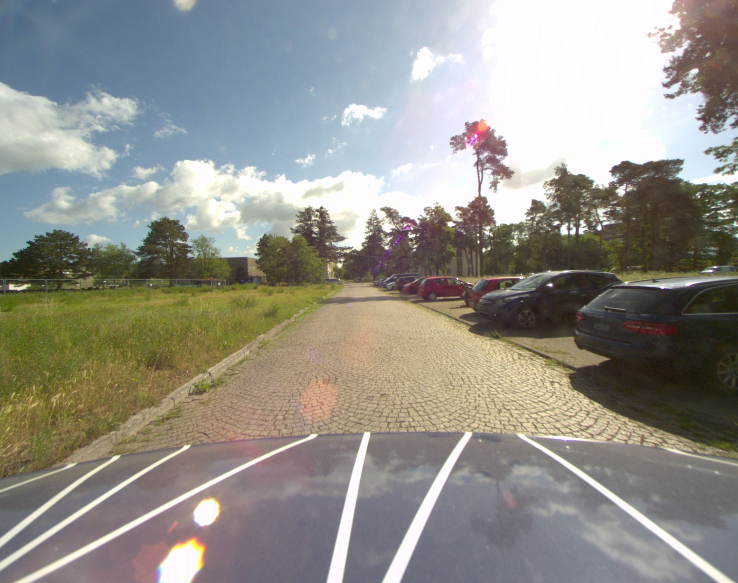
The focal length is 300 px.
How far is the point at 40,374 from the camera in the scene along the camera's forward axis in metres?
4.81

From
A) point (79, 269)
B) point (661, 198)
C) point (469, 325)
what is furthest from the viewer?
point (79, 269)

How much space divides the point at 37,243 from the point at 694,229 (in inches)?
5372

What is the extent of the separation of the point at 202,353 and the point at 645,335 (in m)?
7.32

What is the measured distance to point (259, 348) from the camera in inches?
302

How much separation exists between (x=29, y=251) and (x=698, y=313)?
11605 centimetres

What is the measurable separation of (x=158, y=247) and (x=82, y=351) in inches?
3218

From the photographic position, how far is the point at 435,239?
61.0 metres

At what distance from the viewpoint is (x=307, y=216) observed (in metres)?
77.7

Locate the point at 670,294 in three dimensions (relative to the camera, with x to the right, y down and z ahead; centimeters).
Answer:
(399, 4, 399)

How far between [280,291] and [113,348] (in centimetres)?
2758

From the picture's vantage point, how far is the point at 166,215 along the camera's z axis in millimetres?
78719

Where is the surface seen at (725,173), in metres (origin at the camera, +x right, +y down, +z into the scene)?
(28.48, -9.39, 23.74)

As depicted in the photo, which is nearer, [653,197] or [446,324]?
[446,324]

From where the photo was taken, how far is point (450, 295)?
18665 millimetres

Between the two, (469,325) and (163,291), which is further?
(163,291)

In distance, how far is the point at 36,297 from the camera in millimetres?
24373

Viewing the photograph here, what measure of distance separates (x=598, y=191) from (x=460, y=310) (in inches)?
2198

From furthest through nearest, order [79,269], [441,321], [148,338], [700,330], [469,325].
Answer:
[79,269]
[441,321]
[469,325]
[148,338]
[700,330]

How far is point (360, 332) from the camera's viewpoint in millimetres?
8925

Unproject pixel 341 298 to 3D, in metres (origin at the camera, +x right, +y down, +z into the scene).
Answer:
(-2.17, 0.52, 23.84)

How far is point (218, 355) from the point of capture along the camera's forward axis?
6.27 metres

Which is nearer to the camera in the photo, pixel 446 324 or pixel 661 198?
pixel 446 324
